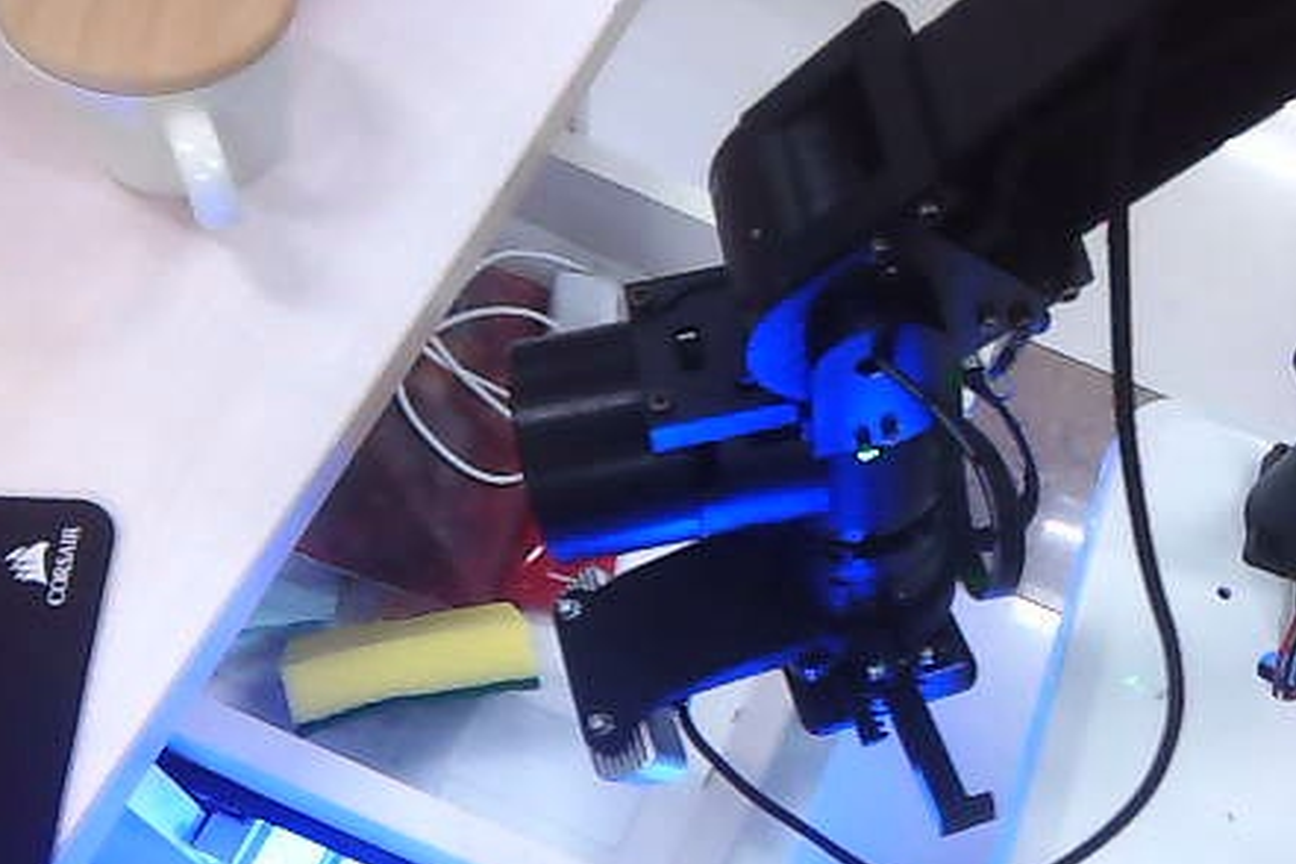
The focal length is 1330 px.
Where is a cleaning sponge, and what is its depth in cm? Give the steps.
Location: (412, 662)
Endpoints: (284, 681), (536, 639)
Apparent span = √((536 − 284)² + (681 − 639)²) = 255 px
True span ≈ 10.4 cm
Depth = focal length × true span ÷ apparent span = 1330 × 10.4 ÷ 255 = 54.2 cm
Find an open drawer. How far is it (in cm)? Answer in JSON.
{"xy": [383, 556], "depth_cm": 62.7}
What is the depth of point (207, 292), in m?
0.516
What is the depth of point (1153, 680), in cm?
50.3
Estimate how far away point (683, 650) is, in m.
0.416
